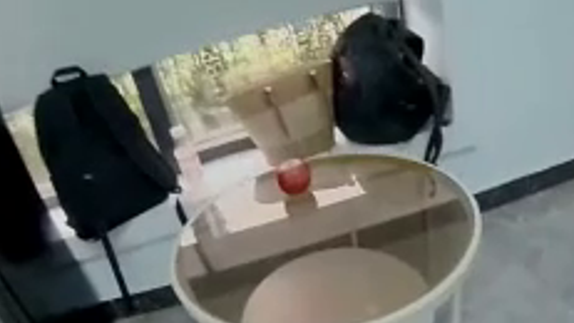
Operator: Is the black backpack located at (108, 172) small enough across to fit a 17 cm opening? Return a boolean.
Robot: false
